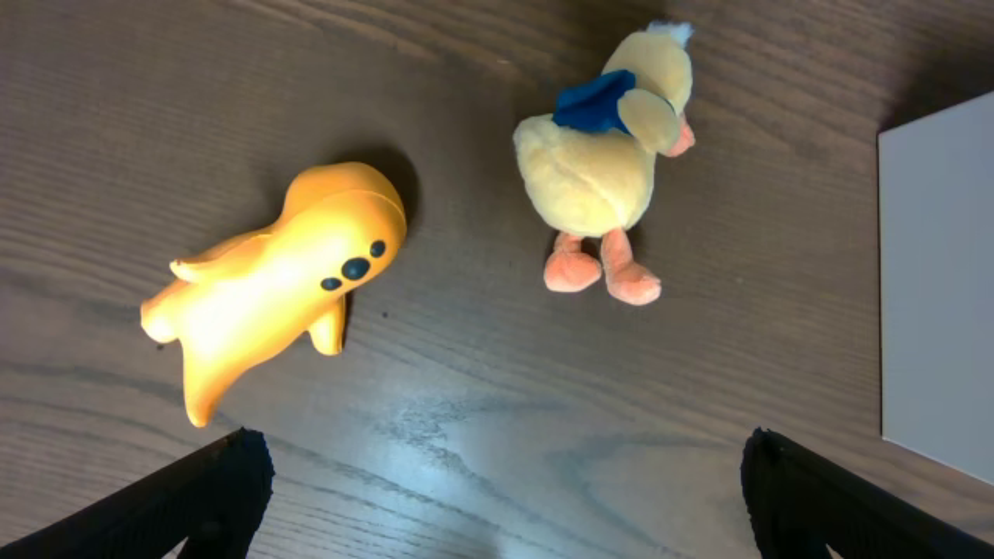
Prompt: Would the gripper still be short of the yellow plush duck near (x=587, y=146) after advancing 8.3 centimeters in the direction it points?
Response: Yes

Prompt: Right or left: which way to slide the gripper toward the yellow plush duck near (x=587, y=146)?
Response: Right

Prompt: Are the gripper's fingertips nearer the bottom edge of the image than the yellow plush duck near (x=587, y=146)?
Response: Yes

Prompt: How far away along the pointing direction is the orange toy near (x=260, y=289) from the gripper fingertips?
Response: 141 millimeters

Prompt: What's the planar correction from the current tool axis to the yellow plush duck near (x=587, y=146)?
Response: Right: 42 millimeters, then up: 23 millimeters

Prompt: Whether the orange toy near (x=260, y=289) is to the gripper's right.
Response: No

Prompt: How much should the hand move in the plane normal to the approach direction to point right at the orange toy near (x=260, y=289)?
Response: Left: 113 millimeters, then down: 37 millimeters

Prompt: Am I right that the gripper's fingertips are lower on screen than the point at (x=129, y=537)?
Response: No

